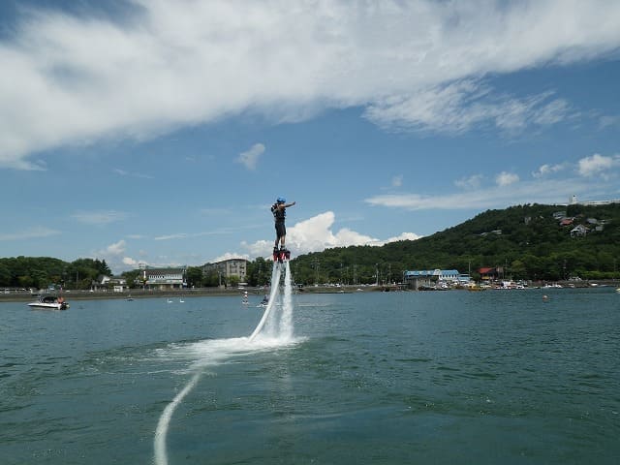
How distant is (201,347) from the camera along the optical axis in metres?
31.3

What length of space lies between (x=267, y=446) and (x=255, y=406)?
13.0 feet

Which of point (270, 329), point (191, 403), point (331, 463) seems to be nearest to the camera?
point (331, 463)

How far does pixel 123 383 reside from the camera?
2044 centimetres

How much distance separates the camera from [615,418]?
49.9ft

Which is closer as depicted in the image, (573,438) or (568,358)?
(573,438)

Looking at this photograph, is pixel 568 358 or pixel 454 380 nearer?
pixel 454 380

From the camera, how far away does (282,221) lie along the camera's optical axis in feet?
80.4

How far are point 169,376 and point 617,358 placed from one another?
71.7ft

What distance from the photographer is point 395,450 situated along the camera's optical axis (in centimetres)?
1234

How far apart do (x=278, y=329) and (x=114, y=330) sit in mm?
18492

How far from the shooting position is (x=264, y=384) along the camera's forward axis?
64.7 feet

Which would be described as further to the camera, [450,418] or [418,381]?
[418,381]

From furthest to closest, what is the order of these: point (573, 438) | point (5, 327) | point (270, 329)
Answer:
point (5, 327)
point (270, 329)
point (573, 438)

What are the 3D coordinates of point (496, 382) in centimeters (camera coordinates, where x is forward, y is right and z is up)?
(2045, 739, -593)

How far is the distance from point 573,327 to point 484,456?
1369 inches

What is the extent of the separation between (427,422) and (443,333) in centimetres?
2580

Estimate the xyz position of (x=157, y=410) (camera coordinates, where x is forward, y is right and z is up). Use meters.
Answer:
(16.02, -4.73, -5.51)

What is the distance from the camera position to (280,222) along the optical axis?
24484mm

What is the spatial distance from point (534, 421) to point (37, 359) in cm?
2584

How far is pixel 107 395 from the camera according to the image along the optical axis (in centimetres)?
1827

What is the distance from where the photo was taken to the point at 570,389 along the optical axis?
18938 mm

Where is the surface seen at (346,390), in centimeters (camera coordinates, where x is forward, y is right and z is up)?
(1875, 132, -575)
